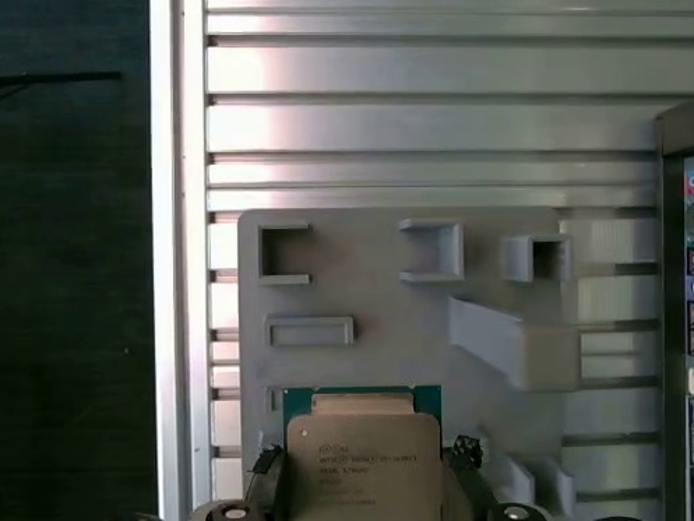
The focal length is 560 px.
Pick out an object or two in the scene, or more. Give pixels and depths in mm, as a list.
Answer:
- grey plastic fixture tray (360, 277): 371 mm
- slatted metal table (444, 50): 378 mm

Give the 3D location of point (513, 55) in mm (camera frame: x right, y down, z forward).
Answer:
(114, -141, 381)

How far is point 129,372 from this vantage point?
3.872 ft

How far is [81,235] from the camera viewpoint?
1.172 meters

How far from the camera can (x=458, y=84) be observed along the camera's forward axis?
37.9 cm

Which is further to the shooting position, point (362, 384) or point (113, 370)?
point (113, 370)

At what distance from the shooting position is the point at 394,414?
0.156 m

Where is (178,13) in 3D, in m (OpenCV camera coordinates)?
(-0.115, -0.168, 0.369)

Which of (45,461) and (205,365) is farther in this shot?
(45,461)

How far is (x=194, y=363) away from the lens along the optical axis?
0.372 metres

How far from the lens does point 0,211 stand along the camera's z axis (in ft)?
3.817

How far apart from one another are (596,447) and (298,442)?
1.033 feet

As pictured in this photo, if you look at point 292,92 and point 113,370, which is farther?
point 113,370

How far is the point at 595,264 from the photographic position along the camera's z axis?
1.275 ft

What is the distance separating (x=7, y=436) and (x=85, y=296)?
34.8 cm

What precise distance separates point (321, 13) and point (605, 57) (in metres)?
0.199

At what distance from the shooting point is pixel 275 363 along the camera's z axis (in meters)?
0.366

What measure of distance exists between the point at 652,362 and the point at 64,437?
46.44 inches
